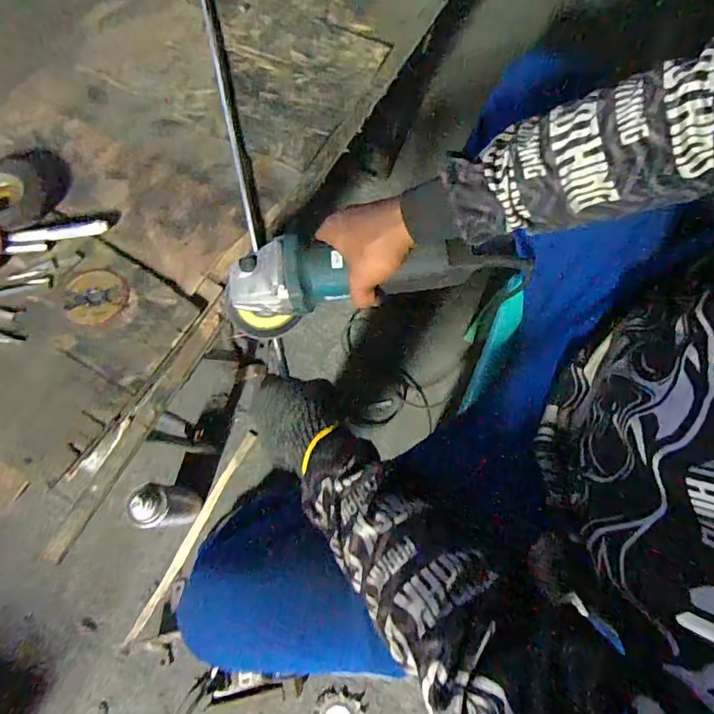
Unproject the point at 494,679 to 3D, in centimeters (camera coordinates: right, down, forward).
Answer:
(7.1, 16.6, 24.3)

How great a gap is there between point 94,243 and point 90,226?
0.070 ft

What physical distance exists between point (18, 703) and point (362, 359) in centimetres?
74.6

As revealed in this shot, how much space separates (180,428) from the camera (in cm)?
75.4

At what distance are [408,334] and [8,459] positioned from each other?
673mm

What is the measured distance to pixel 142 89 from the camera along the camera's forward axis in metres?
0.644

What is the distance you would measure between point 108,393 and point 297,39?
53.9cm

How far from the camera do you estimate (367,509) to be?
0.359 m

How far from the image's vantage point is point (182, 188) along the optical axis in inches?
23.31

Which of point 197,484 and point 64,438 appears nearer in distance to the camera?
point 64,438

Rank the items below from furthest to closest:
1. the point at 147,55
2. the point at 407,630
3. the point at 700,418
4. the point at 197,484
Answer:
1. the point at 197,484
2. the point at 147,55
3. the point at 407,630
4. the point at 700,418

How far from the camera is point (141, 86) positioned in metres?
0.645

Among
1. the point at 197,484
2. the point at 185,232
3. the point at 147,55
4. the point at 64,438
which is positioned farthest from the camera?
the point at 197,484

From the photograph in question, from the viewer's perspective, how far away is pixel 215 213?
0.582 m

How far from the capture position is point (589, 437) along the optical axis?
34.9 centimetres

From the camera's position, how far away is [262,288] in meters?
0.464

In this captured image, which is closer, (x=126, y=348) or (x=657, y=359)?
(x=657, y=359)

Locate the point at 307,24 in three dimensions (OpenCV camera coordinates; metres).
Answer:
(-0.070, -0.469, 0.668)

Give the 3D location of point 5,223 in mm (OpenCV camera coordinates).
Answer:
(-400, -152, 538)

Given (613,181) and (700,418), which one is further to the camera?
(613,181)

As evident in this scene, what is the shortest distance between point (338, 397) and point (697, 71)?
70.0 cm

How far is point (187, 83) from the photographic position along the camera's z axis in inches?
25.40

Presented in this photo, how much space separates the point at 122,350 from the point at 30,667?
569mm
